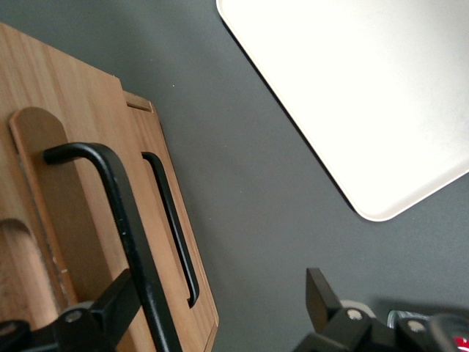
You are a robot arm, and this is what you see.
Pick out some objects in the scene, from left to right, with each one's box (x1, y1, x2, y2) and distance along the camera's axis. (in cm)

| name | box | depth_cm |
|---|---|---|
| wooden box with handles | [0, 23, 218, 352] | 13.6 |
| white tray | [217, 0, 469, 221] | 36.1 |

